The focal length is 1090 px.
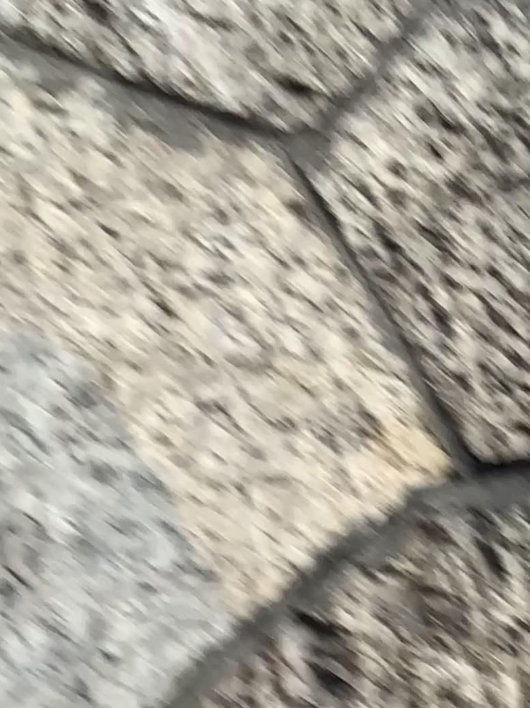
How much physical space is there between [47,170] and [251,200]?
0.17m

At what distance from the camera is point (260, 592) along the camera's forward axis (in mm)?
876

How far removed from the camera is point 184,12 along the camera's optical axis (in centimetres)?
96

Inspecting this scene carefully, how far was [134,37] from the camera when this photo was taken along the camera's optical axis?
96 centimetres

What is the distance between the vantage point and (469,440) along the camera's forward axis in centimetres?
90

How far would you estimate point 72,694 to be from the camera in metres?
0.87

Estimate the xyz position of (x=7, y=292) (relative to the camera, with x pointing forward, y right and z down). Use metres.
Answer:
(0.93, -0.21, -0.05)

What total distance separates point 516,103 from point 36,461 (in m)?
0.51

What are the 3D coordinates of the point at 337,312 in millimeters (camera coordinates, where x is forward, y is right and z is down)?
(916, 61, -34)

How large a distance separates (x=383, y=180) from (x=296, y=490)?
0.27 metres

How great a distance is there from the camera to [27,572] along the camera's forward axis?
2.91 feet

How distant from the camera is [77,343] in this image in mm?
918

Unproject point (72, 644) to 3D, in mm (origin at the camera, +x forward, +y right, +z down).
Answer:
(873, -155, 234)

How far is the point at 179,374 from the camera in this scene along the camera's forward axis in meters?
0.91

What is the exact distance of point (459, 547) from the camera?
34.7 inches
